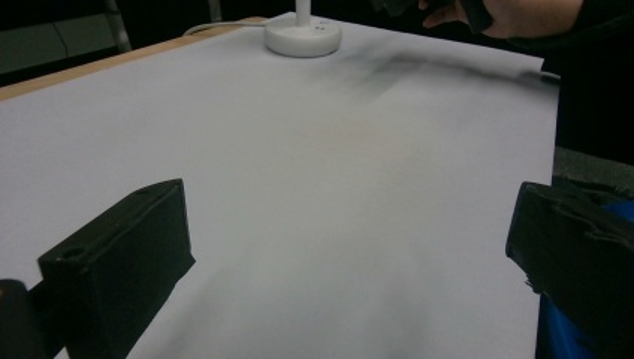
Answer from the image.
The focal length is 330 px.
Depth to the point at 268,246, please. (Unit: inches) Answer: 8.0 inches
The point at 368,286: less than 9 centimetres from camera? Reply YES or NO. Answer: NO
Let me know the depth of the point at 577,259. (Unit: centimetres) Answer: 6.9 centimetres
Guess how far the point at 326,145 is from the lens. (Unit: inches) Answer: 11.5 inches
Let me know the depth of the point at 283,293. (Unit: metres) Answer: 0.178 metres
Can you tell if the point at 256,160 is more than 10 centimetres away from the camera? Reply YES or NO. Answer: YES
